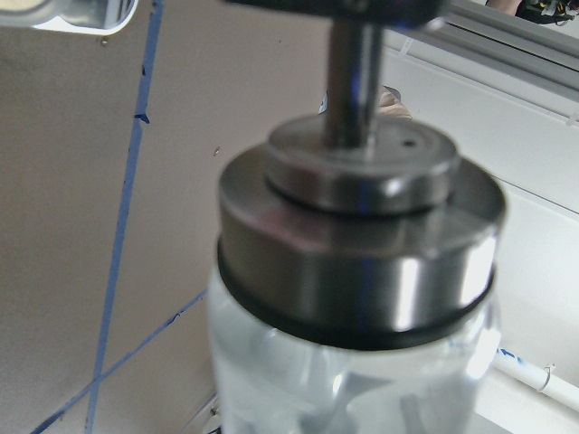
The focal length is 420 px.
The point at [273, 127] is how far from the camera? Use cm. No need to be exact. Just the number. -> 50
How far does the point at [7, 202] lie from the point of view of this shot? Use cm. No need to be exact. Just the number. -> 21
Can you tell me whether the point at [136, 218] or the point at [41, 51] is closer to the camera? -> point at [41, 51]
